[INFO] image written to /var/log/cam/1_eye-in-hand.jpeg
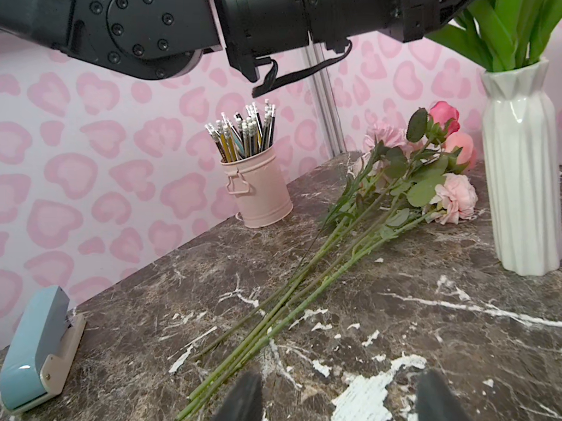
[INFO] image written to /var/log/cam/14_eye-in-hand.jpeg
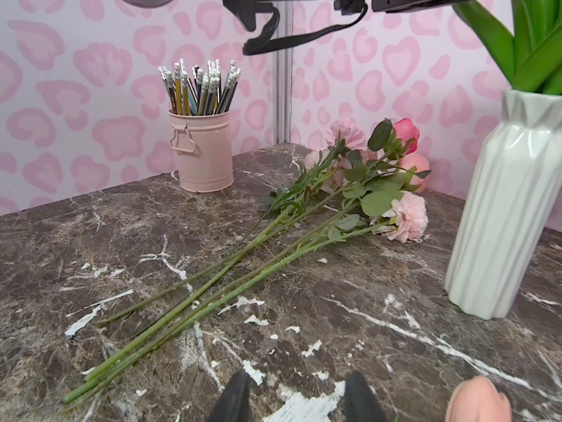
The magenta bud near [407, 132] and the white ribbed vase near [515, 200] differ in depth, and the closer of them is the white ribbed vase.
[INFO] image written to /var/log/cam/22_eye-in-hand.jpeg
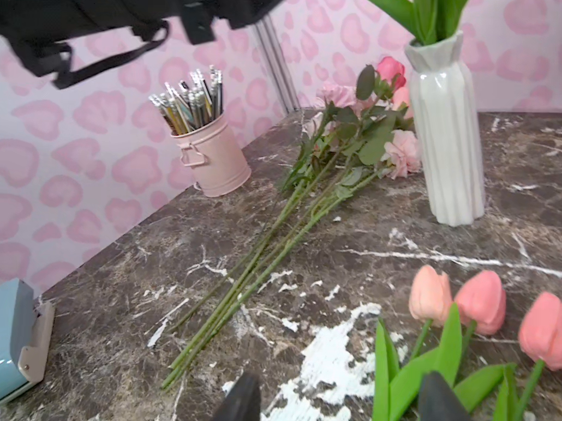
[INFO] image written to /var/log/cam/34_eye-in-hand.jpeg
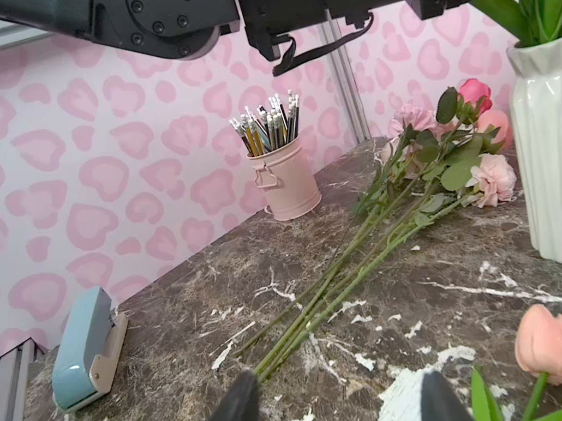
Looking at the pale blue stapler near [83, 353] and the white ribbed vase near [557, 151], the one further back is the pale blue stapler.
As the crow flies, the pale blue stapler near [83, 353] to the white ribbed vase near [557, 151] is forty-nine centimetres.
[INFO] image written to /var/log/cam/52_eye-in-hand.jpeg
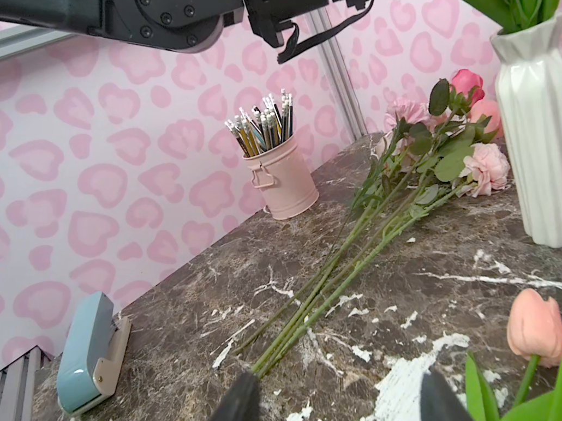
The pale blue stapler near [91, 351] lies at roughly forty-one centimetres from the camera.
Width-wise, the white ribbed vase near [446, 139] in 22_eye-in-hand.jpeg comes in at six centimetres.
